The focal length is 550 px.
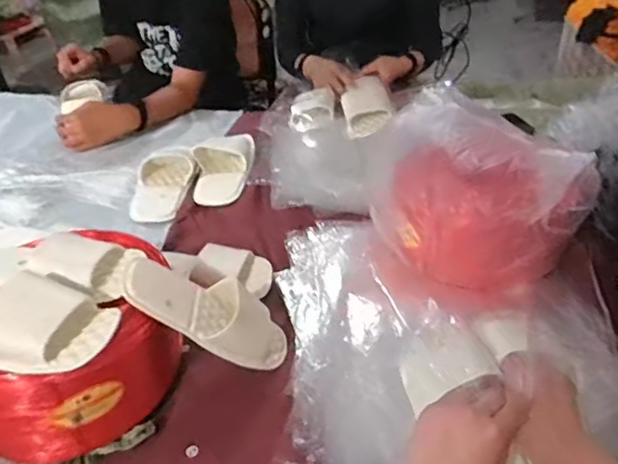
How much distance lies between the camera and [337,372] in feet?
2.140

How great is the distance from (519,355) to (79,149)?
3.596ft

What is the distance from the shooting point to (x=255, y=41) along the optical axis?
6.921 ft

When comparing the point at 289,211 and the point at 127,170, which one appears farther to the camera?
the point at 127,170

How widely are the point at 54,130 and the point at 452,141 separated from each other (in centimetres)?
101.8

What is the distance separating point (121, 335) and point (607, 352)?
573 mm

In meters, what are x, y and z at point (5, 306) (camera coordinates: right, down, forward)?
(-0.319, 0.079, 0.600)

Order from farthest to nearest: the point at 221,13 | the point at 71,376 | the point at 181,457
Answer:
the point at 221,13 > the point at 181,457 > the point at 71,376

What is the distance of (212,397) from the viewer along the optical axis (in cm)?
67.7

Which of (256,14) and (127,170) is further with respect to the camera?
(256,14)

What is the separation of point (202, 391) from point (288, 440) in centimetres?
13.6

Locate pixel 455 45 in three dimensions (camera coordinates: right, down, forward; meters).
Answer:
(0.492, -0.623, 1.828)

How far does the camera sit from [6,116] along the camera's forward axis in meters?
1.505

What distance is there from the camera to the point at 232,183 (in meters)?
1.119

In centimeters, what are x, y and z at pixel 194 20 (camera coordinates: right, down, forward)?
(-36.1, -67.3, 178.1)

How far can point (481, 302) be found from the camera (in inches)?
31.62

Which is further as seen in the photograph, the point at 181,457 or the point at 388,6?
the point at 388,6

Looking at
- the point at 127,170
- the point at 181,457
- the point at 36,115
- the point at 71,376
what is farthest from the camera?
the point at 36,115

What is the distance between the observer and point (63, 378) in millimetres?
578

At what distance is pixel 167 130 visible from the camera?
1.434m

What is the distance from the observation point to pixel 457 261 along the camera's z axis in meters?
0.786

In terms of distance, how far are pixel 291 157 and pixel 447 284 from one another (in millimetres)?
389

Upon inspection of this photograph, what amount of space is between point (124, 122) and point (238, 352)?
0.853m
